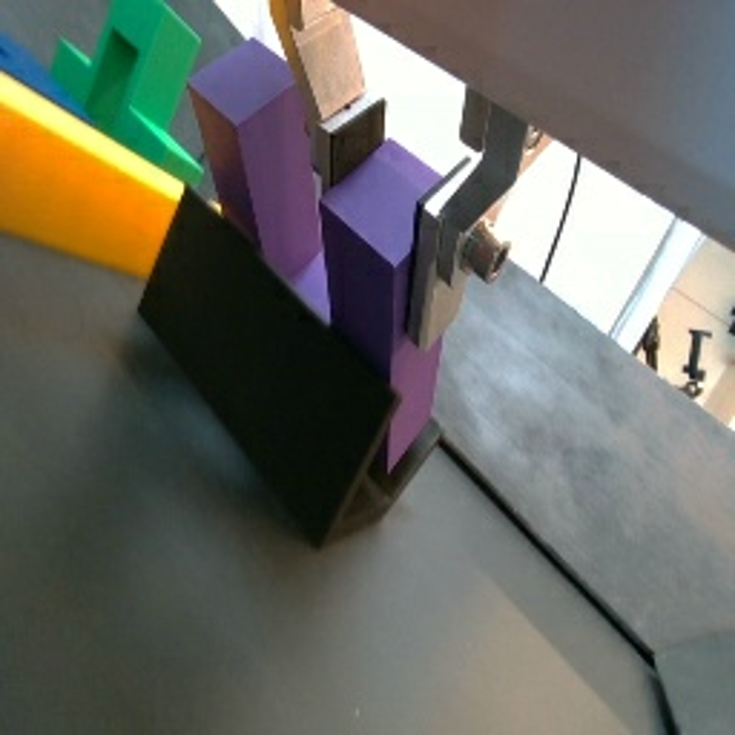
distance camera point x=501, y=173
4.1 in.

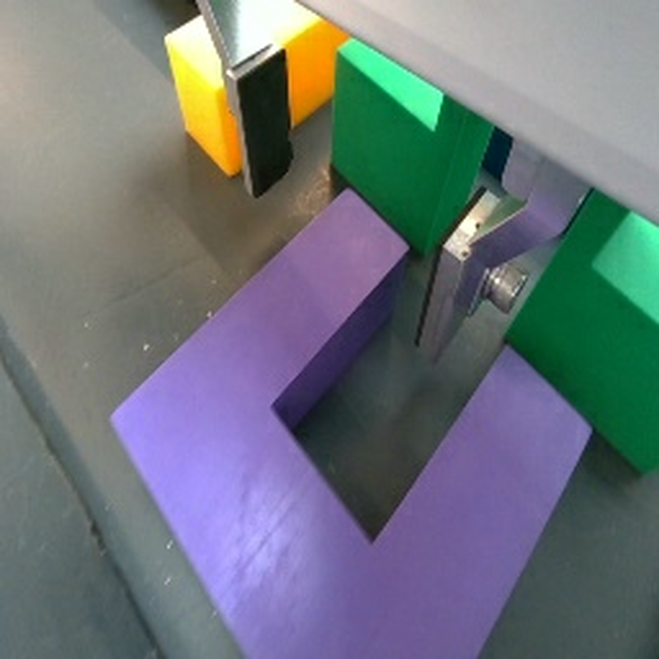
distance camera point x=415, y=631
3.8 in.

